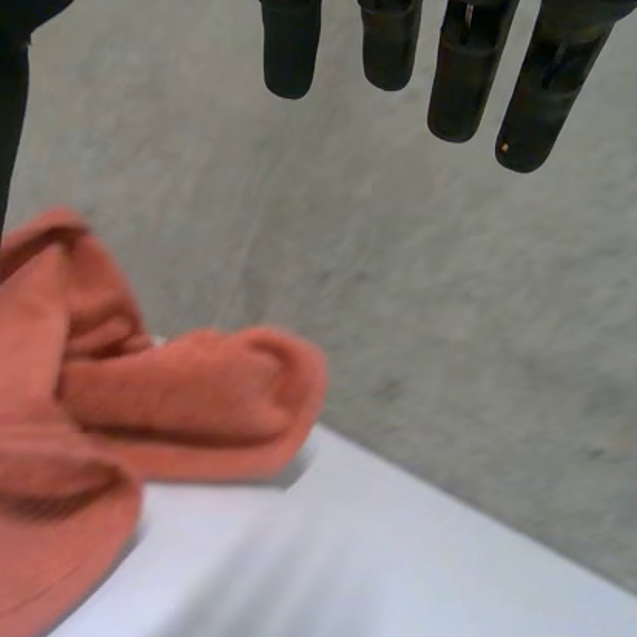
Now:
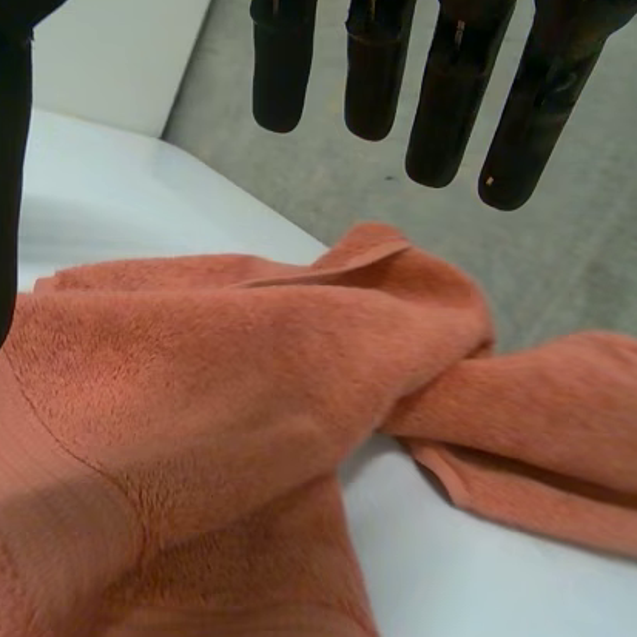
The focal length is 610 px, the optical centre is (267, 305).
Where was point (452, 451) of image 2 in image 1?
[104, 434]
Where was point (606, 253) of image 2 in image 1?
[252, 260]
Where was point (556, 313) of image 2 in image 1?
[226, 310]
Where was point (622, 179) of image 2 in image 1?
[254, 204]
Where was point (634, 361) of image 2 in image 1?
[218, 349]
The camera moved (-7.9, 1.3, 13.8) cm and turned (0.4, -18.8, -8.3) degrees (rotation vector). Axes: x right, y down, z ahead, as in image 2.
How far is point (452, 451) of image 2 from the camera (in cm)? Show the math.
In image 1: (104, 434)
Lens distortion: small
With the camera's turn undone = (104, 434) rotated by (-0.4, 18.8, 8.3) degrees = (291, 424)
Disparity in x = 291 - 452 = -161 px
Pixels from centre = 291 - 267 = 24 px
Depth = (focal length × move right - pixels from centre × move ahead) / disparity = (610 × (-7.9) - 24 × 13.8) / (-161) = (-4819 - 331.2) / (-161) = -5150.2 / (-161) = 32.0 cm
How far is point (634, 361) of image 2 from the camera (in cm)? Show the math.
In image 1: (218, 349)
Lens distortion: small
With the camera's turn undone = (218, 349) rotated by (-0.4, 18.8, 8.3) degrees = (414, 362)
Disparity in x = 414 - 634 = -220 px
Pixels from centre = 414 - 267 = 147 px
Depth = (focal length × move right - pixels from centre × move ahead) / disparity = (610 × (-7.9) - 147 × 13.8) / (-220) = (-4819 - 2028.6) / (-220) = -6847.6 / (-220) = 31.1 cm
